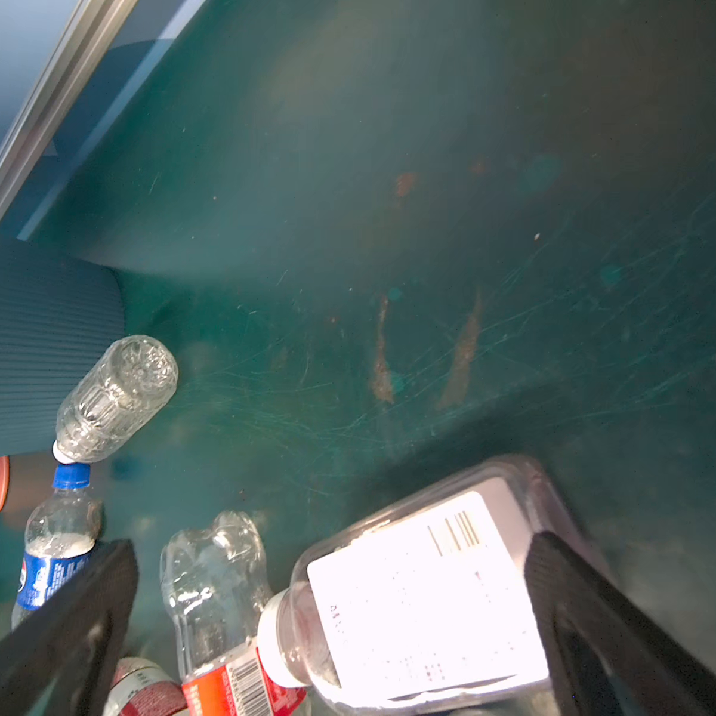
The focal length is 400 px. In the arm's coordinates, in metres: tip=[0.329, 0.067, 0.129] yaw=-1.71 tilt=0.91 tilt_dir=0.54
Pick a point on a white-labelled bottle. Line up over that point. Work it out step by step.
White-labelled bottle: pixel (417, 595)
Going straight down, the gripper lands at: (442, 500)
Gap right in the picture ~ -0.012 m
Gap up in the picture ~ -0.035 m
Picture right, in the arm's axes = (cos(yaw), sin(yaw)) = (cos(-1.71), sin(-1.71)) = (-0.139, -0.990)
Picture up, in the arm's axes = (-sin(yaw), cos(yaw)) = (0.990, -0.139)
Move = gap right * picture right + gap up * picture up = -0.012 * (-0.139, -0.990) + (-0.035) * (0.990, -0.139) = (-0.033, 0.017) m
New position = tip + move = (0.329, 0.067) + (-0.033, 0.017) = (0.296, 0.084) m
Length of the move = sqrt((-0.033)**2 + 0.017**2) = 0.037 m
Lined up before moving (within 0.02 m)? 0.037 >= 0.02, so no
